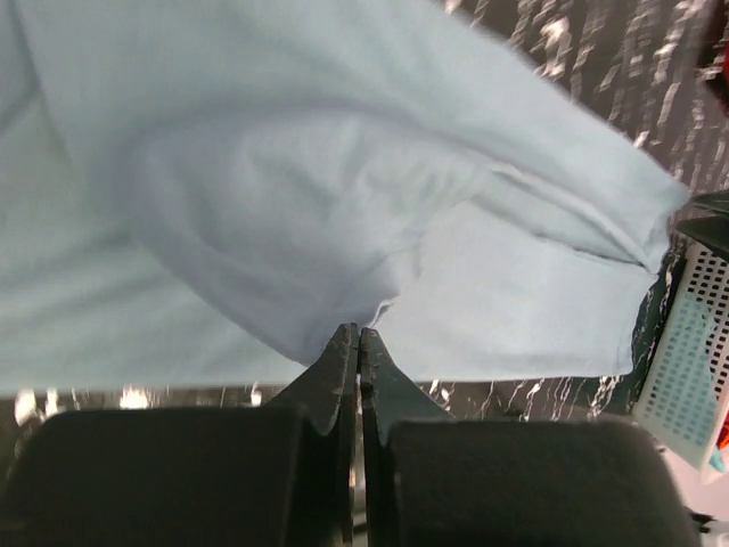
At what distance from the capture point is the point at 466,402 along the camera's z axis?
40.1 cm

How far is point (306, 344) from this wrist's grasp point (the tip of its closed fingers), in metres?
0.085

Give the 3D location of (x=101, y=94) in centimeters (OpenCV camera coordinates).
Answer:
(-11.2, -7.8, 18.6)

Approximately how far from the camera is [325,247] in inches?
10.07

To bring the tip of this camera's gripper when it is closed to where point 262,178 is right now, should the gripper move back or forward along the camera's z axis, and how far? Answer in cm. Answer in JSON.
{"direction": "forward", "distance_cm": 7.3}

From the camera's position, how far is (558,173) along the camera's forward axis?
0.388 metres

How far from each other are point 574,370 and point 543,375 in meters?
0.066

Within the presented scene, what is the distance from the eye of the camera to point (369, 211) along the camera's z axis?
0.875ft

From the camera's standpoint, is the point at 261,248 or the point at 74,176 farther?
the point at 261,248

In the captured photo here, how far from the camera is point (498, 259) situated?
37.2cm

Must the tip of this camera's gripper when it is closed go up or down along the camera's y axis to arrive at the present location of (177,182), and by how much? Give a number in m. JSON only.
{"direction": "up", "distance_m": 0.063}

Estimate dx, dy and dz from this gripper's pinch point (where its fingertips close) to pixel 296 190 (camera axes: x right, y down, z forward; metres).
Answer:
(-0.035, -0.065, 0.086)

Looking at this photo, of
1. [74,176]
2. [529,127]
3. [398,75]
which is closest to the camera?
[74,176]

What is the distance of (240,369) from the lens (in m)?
0.258

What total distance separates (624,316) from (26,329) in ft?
1.928

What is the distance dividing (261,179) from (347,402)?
0.540ft

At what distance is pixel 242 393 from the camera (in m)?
0.263

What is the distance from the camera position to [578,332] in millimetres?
487

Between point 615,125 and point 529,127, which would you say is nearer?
point 529,127

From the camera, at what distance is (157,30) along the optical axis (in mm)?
193

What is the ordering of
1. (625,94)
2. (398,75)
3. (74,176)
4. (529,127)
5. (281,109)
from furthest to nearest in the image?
(625,94) → (529,127) → (398,75) → (281,109) → (74,176)

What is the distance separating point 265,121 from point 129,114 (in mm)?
61

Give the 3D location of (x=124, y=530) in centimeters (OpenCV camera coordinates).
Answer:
(-1.6, 1.6, 2.8)

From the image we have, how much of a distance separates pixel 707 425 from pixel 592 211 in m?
0.360

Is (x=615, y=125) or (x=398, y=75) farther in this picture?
(x=615, y=125)

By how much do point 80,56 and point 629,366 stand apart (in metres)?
0.622

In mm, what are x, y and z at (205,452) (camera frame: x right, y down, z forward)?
(-11, 12, 31)
